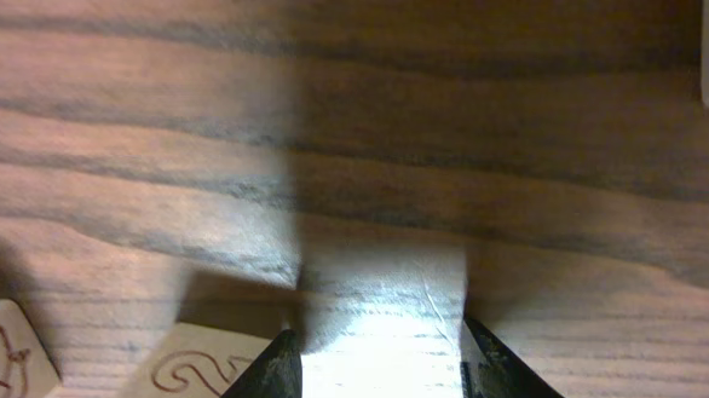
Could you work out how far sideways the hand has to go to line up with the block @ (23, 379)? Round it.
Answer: Left 0.09 metres
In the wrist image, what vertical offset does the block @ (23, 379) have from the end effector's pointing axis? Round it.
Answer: Down 0.01 metres
